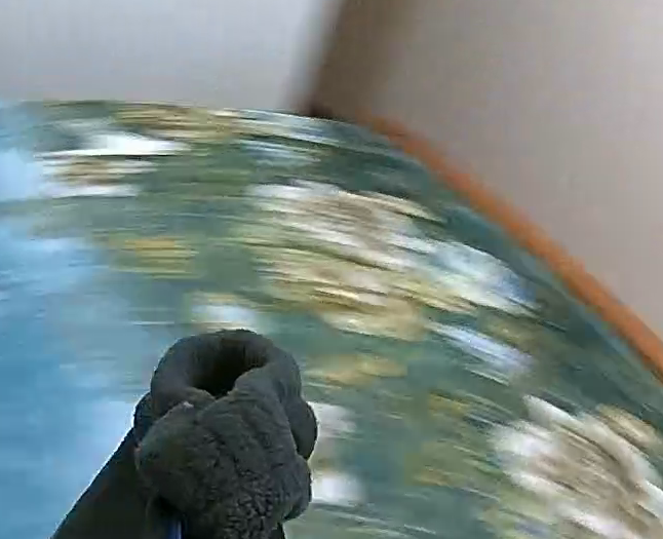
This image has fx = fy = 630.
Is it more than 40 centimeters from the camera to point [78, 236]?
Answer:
Yes.
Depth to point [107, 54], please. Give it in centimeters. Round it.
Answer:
138 centimeters.
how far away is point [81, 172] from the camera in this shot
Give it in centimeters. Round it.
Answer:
90 centimeters.
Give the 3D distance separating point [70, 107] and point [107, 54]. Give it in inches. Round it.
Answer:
14 inches.
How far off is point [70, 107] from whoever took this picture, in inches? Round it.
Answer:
43 inches.
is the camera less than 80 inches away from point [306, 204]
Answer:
Yes.
